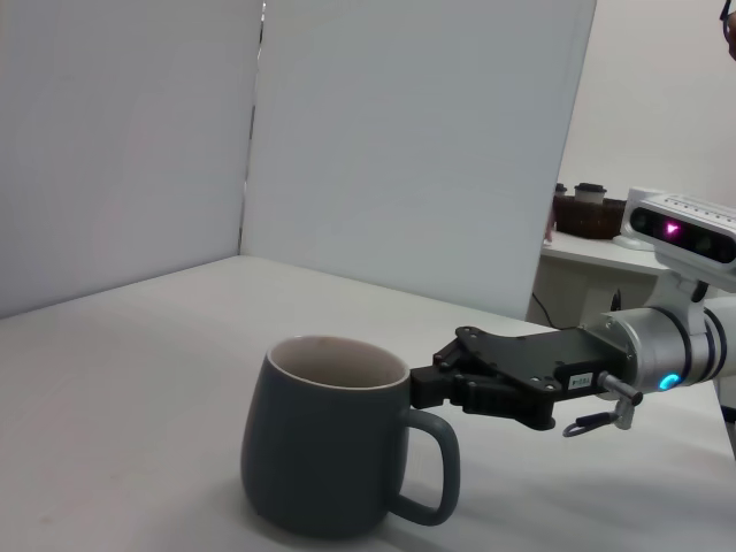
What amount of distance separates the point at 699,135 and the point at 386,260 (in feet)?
5.090

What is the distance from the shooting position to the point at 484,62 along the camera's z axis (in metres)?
0.806

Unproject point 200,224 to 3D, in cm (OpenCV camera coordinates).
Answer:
(-19.7, -6.7, 86.7)

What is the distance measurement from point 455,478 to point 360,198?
22.20 inches

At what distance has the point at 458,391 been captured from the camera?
1.277ft

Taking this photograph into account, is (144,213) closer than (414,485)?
No

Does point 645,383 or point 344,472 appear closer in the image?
point 344,472

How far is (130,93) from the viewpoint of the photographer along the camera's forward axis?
70.3 cm

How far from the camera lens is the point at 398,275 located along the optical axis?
0.893m

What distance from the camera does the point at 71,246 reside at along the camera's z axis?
26.81 inches

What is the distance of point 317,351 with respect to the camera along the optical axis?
16.56 inches

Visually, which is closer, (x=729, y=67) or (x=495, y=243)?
(x=495, y=243)

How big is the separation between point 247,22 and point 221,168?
17.9cm

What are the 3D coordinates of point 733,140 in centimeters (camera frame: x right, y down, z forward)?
(106.7, -39.6, 202.7)

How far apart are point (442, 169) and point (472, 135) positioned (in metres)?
0.054

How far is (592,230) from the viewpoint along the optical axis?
6.278 ft

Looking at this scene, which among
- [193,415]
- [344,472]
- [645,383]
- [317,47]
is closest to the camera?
[344,472]

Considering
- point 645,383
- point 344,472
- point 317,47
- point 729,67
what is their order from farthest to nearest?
point 729,67, point 317,47, point 645,383, point 344,472

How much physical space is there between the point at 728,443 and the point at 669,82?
5.716ft

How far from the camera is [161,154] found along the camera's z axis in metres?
0.767

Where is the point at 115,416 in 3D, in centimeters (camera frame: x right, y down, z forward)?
(-16.5, 9.3, 47.5)

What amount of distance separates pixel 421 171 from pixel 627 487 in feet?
1.563

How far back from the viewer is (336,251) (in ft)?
3.008
